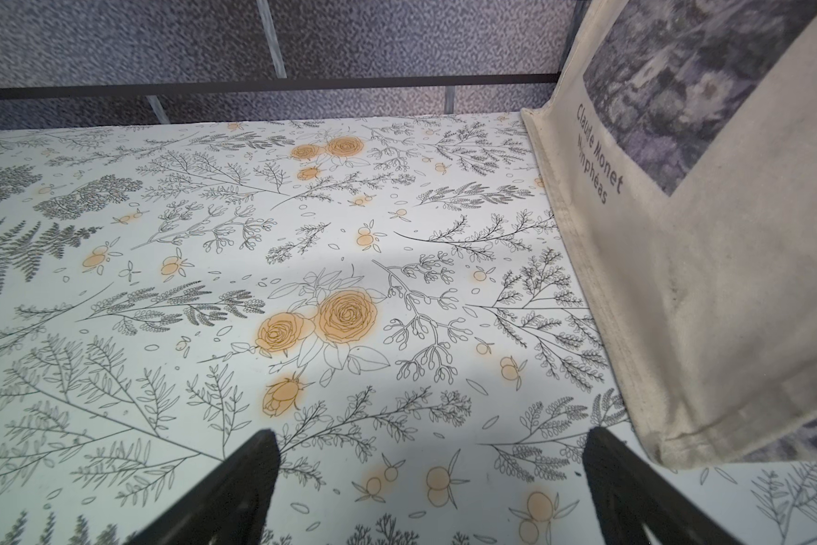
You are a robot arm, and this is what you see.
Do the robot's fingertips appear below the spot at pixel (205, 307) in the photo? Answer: yes
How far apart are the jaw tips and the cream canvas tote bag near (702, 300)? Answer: about 0.15 m
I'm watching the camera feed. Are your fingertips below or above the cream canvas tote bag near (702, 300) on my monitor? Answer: below
